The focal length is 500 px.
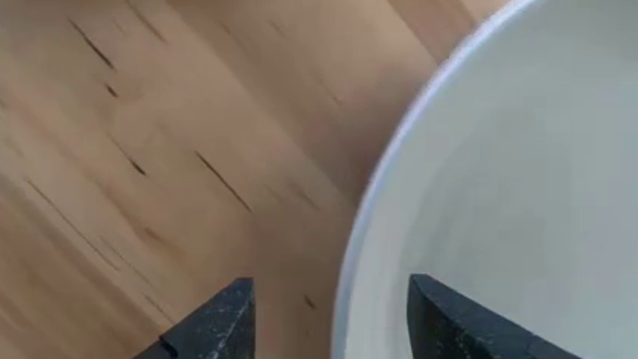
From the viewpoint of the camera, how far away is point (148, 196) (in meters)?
0.123

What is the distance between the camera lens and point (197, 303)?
12.7 cm

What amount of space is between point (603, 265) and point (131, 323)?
14.5cm

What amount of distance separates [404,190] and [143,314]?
0.255 ft

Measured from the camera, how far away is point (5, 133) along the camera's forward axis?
0.373ft

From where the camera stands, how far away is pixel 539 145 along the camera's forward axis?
15.3 cm

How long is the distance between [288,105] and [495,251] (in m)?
0.076

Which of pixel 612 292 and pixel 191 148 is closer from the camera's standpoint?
pixel 191 148

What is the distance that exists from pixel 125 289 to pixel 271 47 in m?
0.073

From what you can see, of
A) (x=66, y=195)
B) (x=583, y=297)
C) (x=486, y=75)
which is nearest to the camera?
(x=66, y=195)

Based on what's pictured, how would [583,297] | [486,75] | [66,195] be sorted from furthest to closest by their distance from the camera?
[583,297]
[486,75]
[66,195]

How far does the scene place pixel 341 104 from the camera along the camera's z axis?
5.36 inches

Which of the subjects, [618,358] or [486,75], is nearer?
[486,75]

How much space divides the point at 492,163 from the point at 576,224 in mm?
36

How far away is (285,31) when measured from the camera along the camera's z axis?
13.1 centimetres

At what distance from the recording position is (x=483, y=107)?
144 mm

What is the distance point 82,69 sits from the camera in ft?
0.387

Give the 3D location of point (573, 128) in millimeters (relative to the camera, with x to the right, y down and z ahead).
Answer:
(77, -15, 156)

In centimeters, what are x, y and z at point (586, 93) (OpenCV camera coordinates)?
(8.1, -2.6, 15.6)

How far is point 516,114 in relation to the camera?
149mm

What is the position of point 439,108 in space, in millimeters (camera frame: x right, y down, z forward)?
(32, -19, 136)

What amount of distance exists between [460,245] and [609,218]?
0.172 feet

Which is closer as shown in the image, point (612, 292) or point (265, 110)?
point (265, 110)
